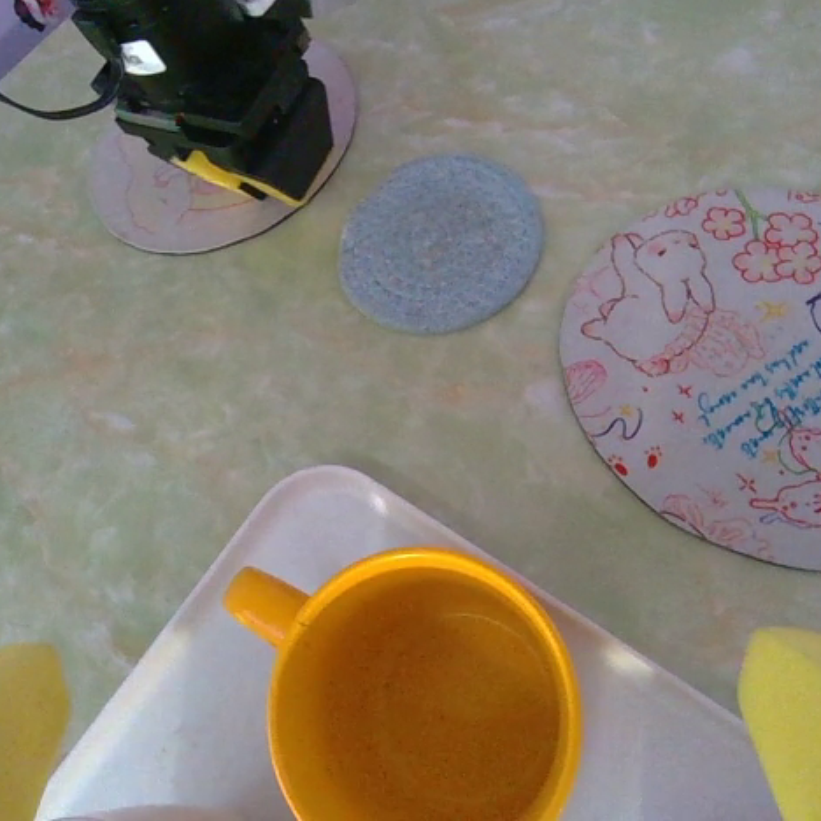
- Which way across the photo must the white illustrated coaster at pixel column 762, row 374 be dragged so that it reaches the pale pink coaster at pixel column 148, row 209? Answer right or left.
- Left.
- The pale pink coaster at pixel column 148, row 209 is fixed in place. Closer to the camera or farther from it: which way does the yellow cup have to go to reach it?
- Farther.
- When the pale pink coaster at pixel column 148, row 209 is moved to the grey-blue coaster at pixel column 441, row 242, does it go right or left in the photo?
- Right.
